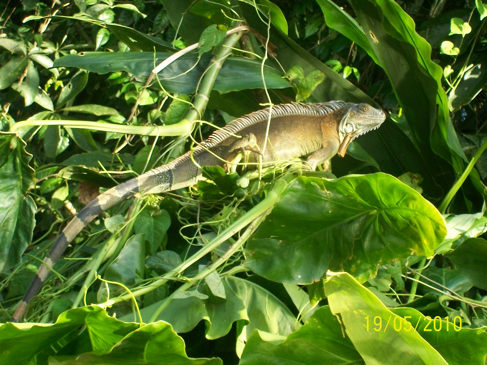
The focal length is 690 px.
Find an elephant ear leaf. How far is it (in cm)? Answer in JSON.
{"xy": [343, 228], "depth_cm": 124.5}
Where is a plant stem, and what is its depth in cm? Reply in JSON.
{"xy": [215, 241], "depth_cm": 118.1}
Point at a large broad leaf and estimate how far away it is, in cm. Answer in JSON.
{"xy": [178, 69], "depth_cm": 159.2}
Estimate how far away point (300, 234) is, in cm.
123.5
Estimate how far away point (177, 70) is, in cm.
159.0
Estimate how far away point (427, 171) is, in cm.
159.3
